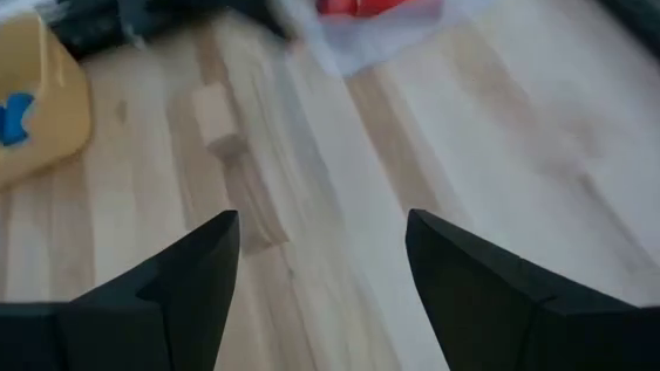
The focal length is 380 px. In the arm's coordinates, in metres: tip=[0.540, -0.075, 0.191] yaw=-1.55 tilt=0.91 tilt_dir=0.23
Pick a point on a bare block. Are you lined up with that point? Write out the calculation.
Bare block: at (217, 116)
Spot straight below the gripper: (369, 318)
Error right in the picture ≈ -0.113 m
Error up in the picture ≈ 0.161 m
Picture right, in the arm's axes = (cos(yaw), sin(yaw)) = (cos(-1.55), sin(-1.55)) = (0.021, -1.000)
Picture up, in the arm's axes = (-sin(yaw), cos(yaw)) = (1.000, 0.021)
Move = error right * picture right + error up * picture up = -0.113 * (0.021, -1.000) + 0.161 * (1.000, 0.021) = (0.159, 0.116) m
Goal = tip + move = (0.540, -0.075) + (0.159, 0.116) = (0.699, 0.041) m
Distance to move = sqrt(0.159^2 + 0.116^2) = 0.197 m
Lined up (within 0.02 m)? 0.197 >= 0.02, so no
